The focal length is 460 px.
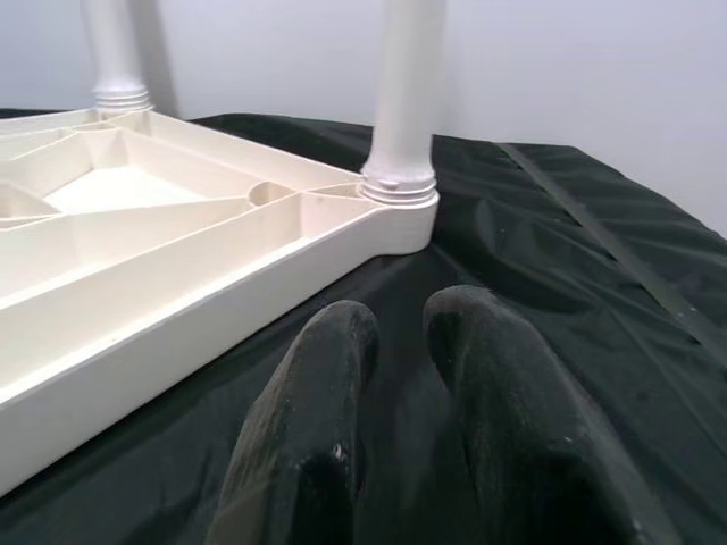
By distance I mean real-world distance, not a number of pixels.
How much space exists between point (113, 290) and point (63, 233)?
0.209 ft

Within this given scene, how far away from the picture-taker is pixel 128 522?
133 millimetres

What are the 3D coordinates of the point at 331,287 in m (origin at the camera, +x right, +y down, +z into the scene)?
(-0.017, 0.013, 0.250)

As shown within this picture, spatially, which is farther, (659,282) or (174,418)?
(659,282)

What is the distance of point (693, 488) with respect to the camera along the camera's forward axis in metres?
0.16

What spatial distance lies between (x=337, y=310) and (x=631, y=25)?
525 mm

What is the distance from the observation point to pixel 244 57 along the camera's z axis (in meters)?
0.48

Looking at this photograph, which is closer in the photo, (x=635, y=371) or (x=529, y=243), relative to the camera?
(x=635, y=371)

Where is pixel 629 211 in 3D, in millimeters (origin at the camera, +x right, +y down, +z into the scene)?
(219, -43, 377)

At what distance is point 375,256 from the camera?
27.9cm

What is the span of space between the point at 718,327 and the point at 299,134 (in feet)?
1.24

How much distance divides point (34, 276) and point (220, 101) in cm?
32.8

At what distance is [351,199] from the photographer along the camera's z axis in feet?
0.89

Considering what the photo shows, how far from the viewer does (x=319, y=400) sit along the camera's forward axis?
0.204ft

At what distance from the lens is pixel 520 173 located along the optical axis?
0.46 m

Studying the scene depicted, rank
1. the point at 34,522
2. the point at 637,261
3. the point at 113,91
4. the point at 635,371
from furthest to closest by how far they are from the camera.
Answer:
the point at 113,91, the point at 637,261, the point at 635,371, the point at 34,522

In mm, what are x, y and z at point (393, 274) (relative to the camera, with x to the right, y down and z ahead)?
(18, 6, 269)

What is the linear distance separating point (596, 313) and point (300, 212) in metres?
0.18

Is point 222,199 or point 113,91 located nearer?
point 222,199

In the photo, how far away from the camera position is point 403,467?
0.15 meters

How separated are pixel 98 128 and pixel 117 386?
340 millimetres

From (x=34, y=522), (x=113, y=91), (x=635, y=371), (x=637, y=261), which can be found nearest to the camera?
(x=34, y=522)

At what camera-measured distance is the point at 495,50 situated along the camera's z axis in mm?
480
